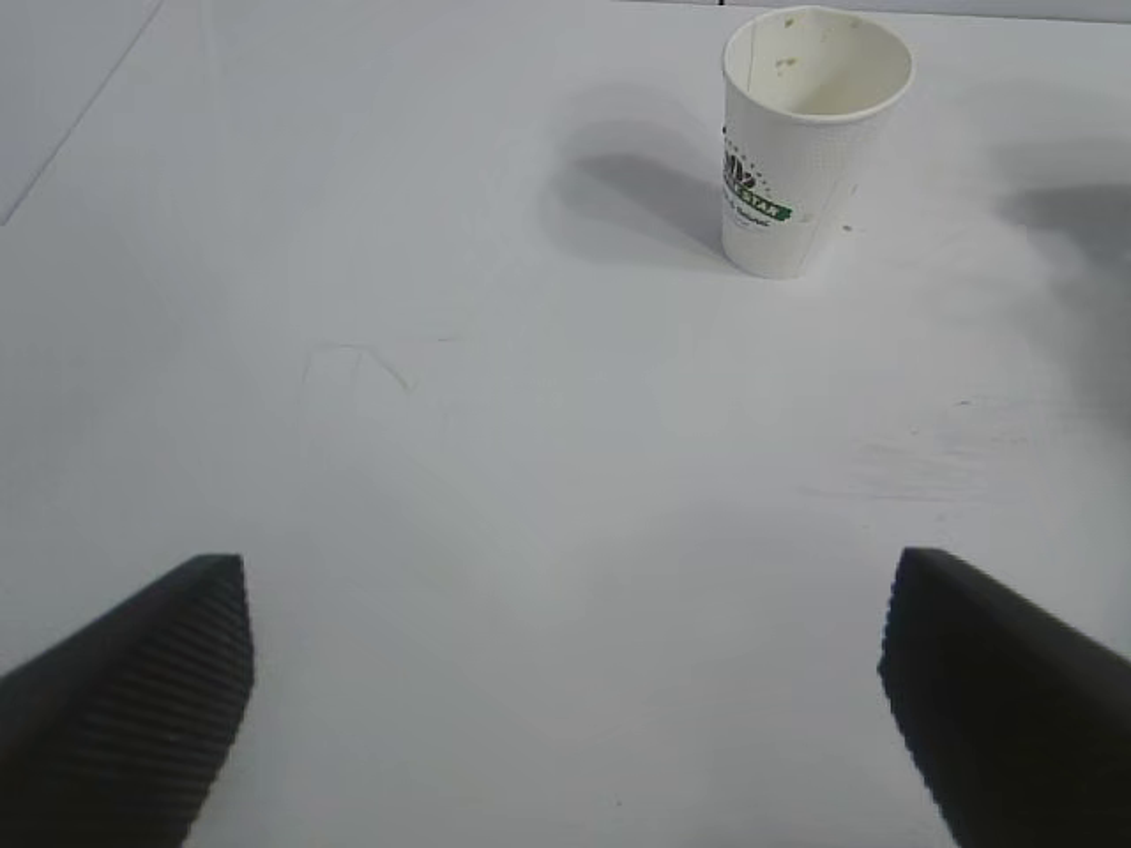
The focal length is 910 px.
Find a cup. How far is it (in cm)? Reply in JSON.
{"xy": [815, 75], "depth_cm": 45.2}
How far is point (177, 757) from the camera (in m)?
0.102
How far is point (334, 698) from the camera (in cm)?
35.3
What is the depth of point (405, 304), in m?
0.475
